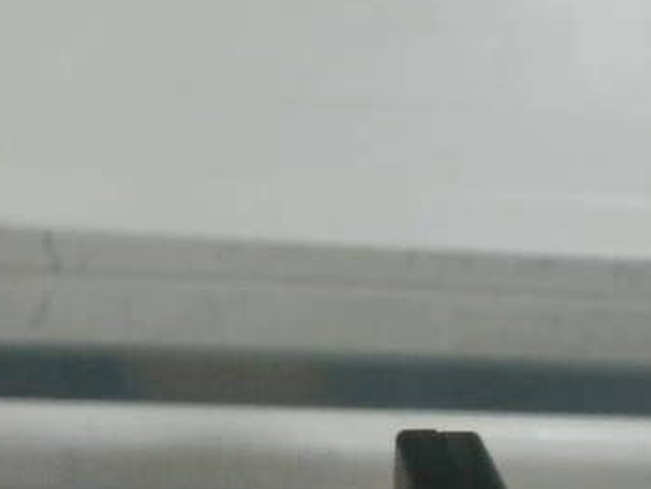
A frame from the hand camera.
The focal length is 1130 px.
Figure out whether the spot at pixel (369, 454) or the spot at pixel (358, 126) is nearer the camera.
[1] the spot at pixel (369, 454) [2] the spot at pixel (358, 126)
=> [1]
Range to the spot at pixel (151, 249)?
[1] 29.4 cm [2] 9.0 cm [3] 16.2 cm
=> [1]
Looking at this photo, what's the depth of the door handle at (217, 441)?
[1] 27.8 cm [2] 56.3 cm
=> [1]
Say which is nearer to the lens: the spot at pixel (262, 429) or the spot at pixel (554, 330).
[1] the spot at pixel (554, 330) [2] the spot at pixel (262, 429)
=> [2]
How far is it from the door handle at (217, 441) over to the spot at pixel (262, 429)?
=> 1.2 cm
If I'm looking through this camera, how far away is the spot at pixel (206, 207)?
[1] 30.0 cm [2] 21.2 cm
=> [1]
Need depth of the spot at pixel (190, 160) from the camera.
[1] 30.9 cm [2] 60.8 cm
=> [1]
